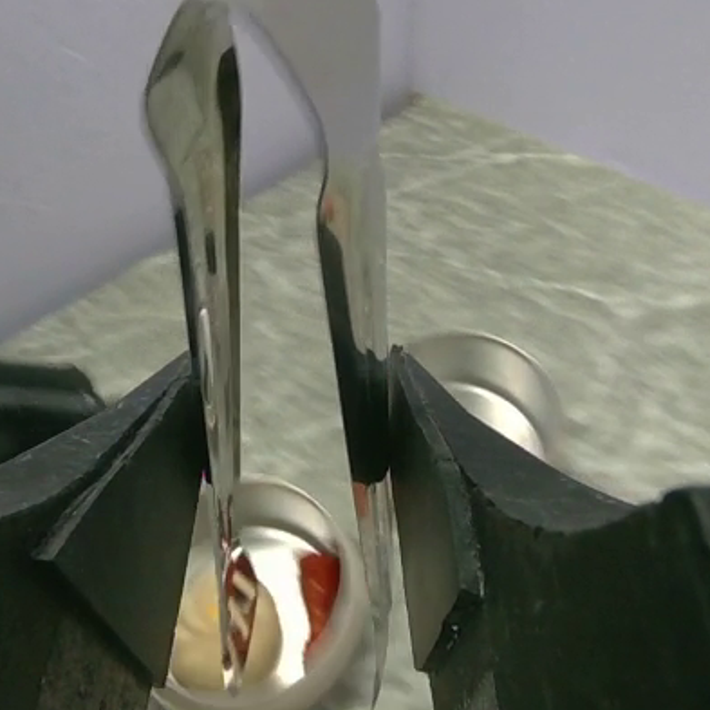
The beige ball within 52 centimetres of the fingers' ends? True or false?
True

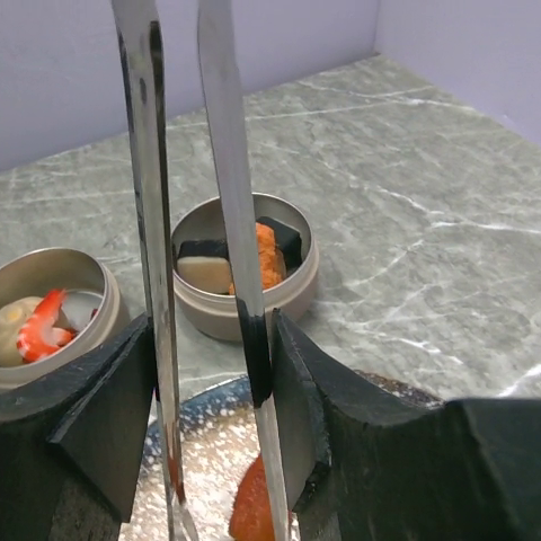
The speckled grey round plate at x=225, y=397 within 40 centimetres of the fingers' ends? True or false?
True

